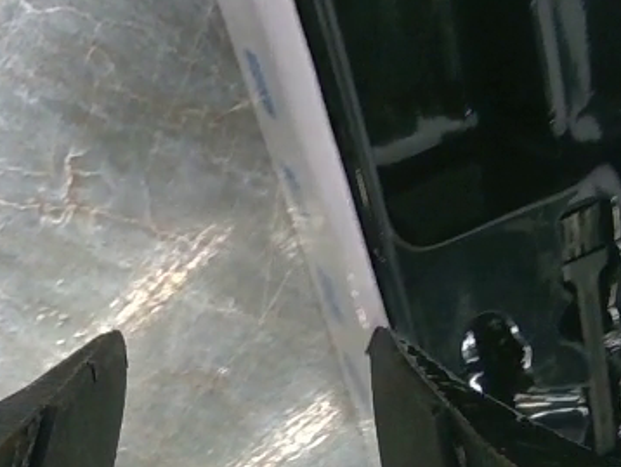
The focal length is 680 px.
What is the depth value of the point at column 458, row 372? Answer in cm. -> 17.2 cm.
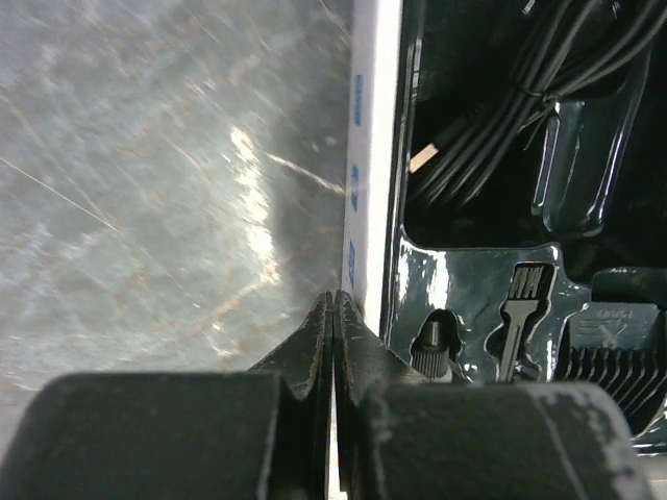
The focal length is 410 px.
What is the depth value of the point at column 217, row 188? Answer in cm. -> 17.3 cm.
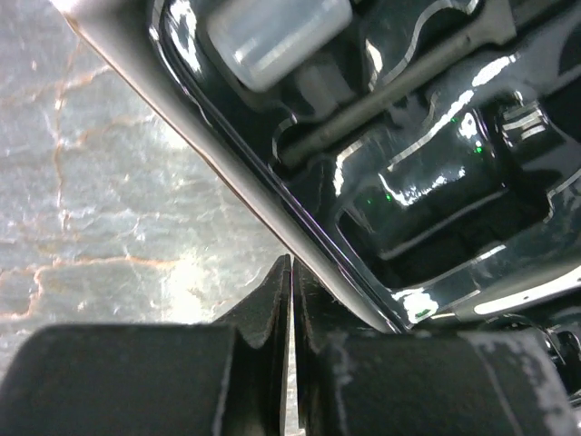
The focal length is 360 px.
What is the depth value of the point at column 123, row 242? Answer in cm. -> 17.4 cm.
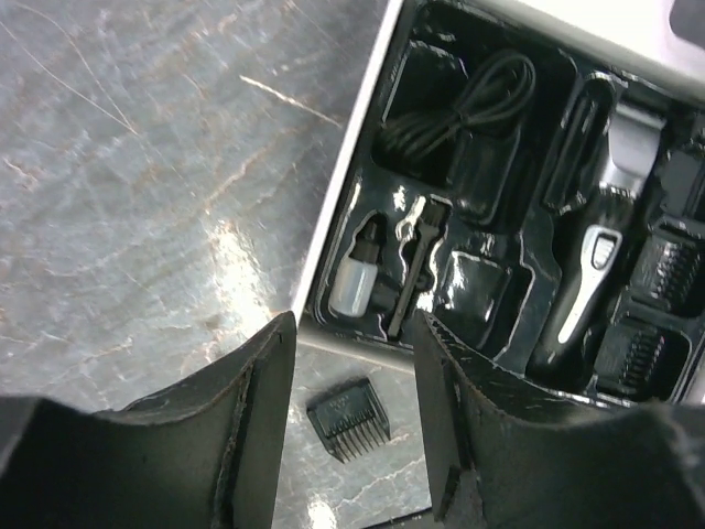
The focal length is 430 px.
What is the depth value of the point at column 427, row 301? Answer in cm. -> 25.3 cm.
